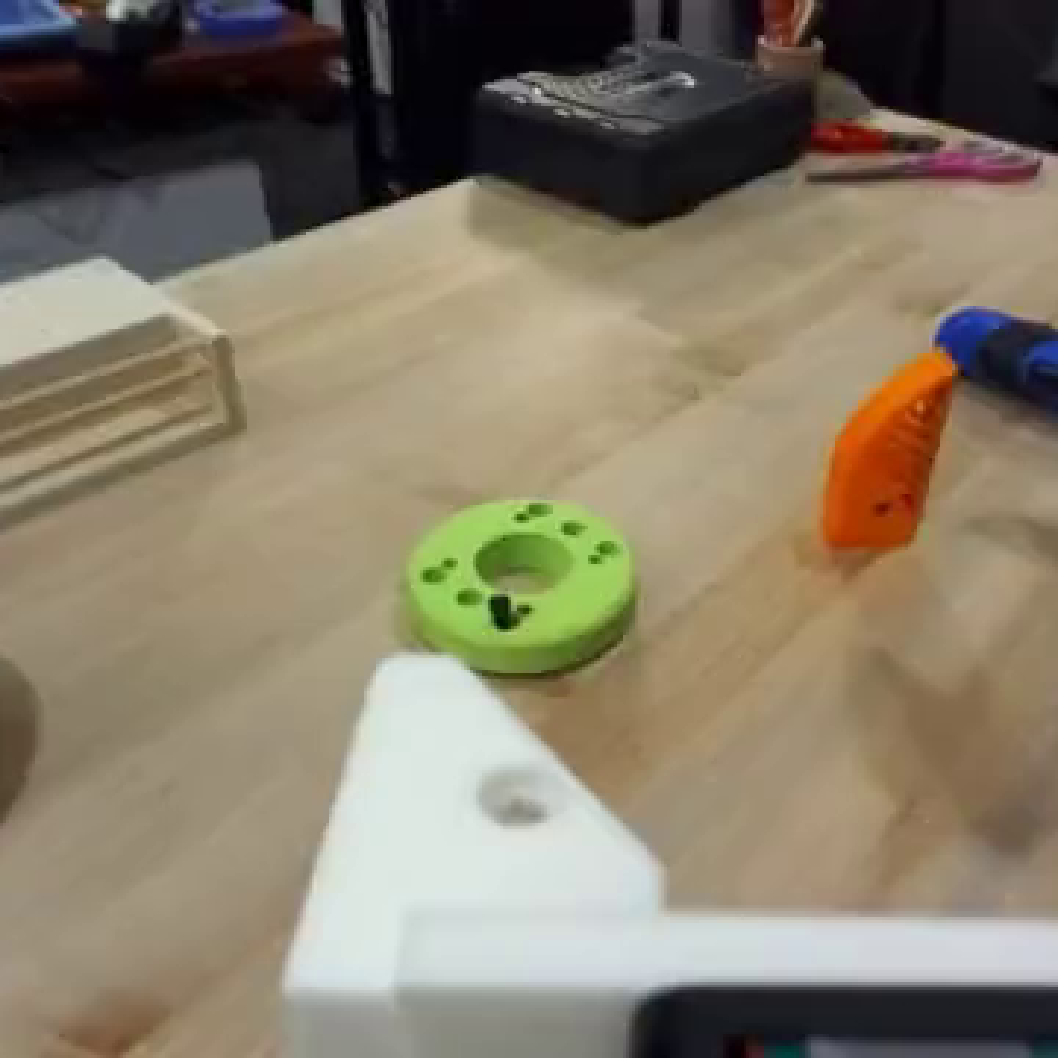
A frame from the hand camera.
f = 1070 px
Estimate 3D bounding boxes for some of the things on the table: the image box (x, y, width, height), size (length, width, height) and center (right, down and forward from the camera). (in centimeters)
- green plastic ring: [406, 500, 229, 176], [8.4, 8.1, 2.7], [-0.3, 2.3, 41.9] cm

